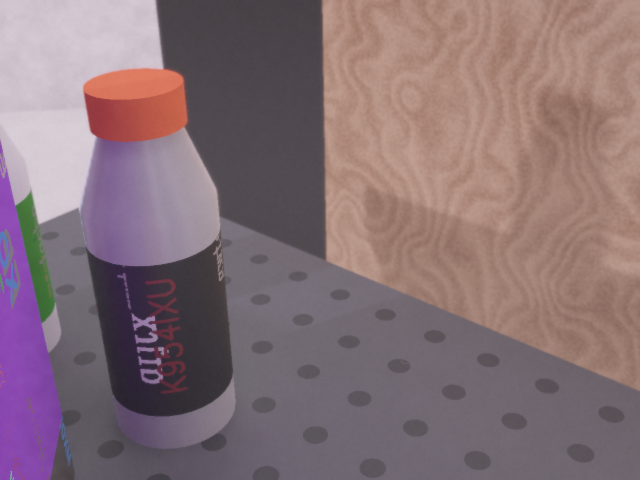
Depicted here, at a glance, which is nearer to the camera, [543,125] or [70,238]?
[70,238]

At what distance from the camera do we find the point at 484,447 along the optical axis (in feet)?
0.945

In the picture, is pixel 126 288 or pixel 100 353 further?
pixel 100 353

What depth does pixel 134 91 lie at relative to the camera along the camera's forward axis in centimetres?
24.1

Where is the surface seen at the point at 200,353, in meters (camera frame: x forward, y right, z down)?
(0.276, -0.041, 0.038)

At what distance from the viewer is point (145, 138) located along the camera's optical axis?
24.1cm

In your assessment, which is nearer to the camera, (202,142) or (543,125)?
(543,125)

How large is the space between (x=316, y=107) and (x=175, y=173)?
3.670 feet

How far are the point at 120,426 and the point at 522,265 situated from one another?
1.111 ft

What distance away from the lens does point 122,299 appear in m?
0.261

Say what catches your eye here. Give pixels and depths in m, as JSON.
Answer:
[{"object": "bottle", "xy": [156, 261], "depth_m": 0.253}]

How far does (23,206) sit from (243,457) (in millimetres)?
127

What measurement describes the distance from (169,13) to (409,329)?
1.277 meters

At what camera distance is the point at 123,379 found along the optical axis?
280 millimetres

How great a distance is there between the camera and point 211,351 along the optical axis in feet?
0.919

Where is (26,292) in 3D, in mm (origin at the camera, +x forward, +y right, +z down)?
(234, -84, 15)

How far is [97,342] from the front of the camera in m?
0.347

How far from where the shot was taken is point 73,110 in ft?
7.863
